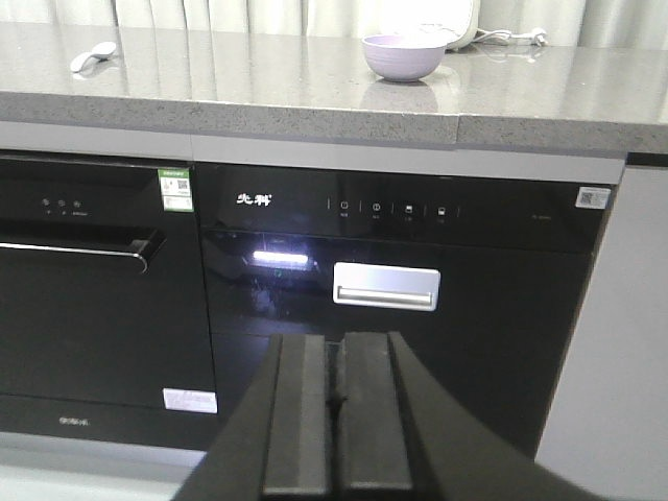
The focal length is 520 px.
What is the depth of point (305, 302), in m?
0.843
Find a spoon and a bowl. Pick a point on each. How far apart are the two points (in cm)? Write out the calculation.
Spoon: at (102, 51), depth ≈ 90.3 cm
Bowl: at (402, 57), depth ≈ 77.1 cm
Difference in the image plane ≈ 50.4 cm
Depth difference = 90.3 − 77.1 = 13.2 cm
Distance = √(difference in the image plane² + depth difference²) = √(50.4² + 13.2²) = 52.1 cm
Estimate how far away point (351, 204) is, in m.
0.756
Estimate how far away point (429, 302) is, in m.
0.823
